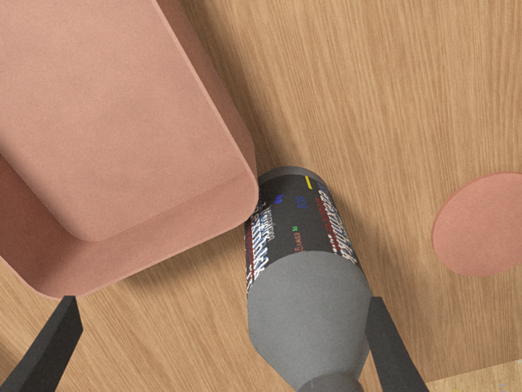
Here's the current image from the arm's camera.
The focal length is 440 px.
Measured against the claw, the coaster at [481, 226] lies right.
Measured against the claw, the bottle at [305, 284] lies right.
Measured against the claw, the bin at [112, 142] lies left.
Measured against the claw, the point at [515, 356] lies right.
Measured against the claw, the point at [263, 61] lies right.
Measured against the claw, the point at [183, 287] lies left.
